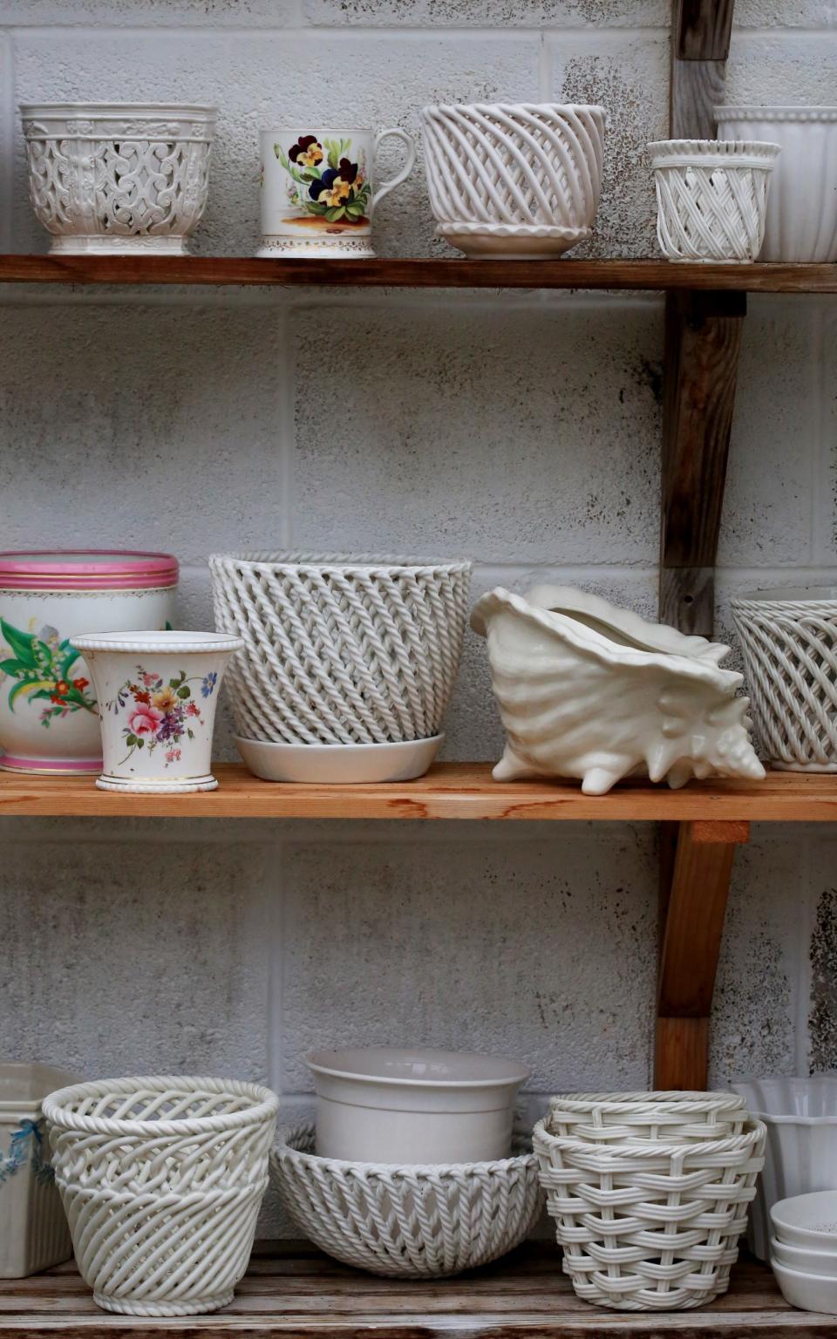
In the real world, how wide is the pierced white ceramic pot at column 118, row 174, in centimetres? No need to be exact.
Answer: 12 cm
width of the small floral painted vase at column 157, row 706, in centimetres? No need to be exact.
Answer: 11 cm
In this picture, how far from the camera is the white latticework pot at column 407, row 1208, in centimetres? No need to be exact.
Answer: 182 cm
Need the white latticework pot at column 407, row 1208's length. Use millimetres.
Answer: 173 mm
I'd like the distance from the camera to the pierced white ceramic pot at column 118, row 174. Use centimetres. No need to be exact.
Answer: 178 cm
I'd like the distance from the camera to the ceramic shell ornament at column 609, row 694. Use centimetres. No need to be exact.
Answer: 178 cm
